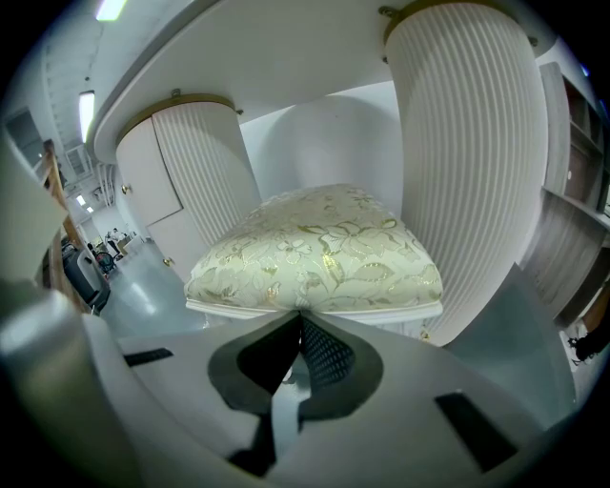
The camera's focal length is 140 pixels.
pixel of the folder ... Can't see any folder
